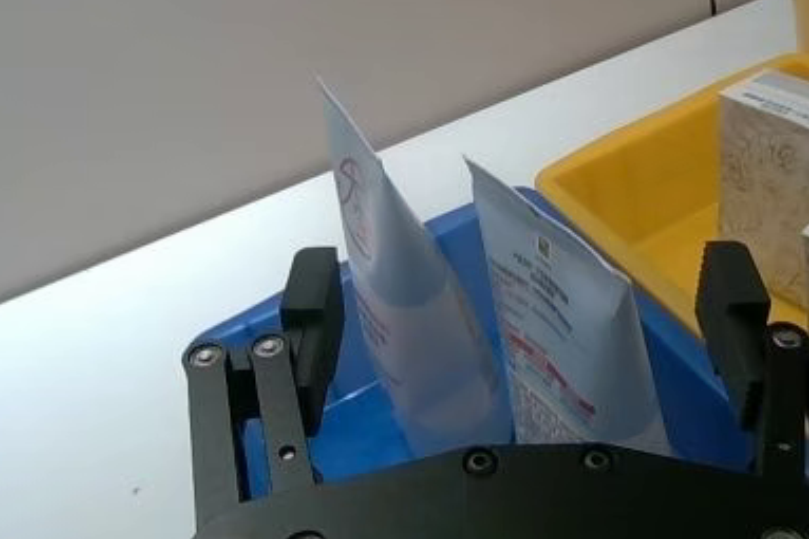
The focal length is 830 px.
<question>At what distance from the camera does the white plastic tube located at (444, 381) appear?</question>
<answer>roughly 0.270 m</answer>
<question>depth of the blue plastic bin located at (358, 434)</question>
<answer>roughly 0.386 m</answer>
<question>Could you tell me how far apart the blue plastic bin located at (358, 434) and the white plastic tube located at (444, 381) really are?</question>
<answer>roughly 0.136 m</answer>
